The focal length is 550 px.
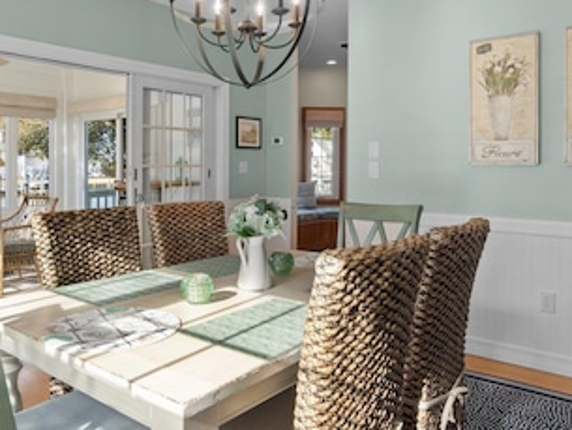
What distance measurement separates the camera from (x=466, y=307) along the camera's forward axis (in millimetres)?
1889

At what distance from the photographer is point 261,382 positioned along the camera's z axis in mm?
1403

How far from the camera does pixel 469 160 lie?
3.49 metres

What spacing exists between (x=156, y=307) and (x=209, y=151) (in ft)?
9.97

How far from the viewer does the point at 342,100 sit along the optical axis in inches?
311

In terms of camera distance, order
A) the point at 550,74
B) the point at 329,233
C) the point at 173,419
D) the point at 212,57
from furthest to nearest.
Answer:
1. the point at 329,233
2. the point at 212,57
3. the point at 550,74
4. the point at 173,419

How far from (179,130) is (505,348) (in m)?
2.81

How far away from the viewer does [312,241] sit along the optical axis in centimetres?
674

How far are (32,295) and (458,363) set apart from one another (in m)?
1.47

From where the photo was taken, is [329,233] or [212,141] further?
[329,233]

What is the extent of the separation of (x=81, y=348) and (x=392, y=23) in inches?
121

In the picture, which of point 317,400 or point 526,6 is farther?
point 526,6

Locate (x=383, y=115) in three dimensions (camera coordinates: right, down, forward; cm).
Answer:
(65, -69, 383)

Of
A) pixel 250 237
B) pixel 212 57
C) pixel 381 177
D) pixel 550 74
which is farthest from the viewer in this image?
pixel 212 57

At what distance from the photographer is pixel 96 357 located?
1382mm

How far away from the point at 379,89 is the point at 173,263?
204 cm

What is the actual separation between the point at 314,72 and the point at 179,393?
700cm

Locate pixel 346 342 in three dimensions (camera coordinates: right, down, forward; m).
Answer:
(0.13, 0.28, 1.29)

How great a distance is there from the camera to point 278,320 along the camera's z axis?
175 centimetres

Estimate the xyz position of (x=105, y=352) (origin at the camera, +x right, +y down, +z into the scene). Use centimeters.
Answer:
(-47, 35, 142)

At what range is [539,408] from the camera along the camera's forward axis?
2.83 meters

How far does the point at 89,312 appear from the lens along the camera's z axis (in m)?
1.74

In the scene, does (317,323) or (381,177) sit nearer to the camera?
(317,323)
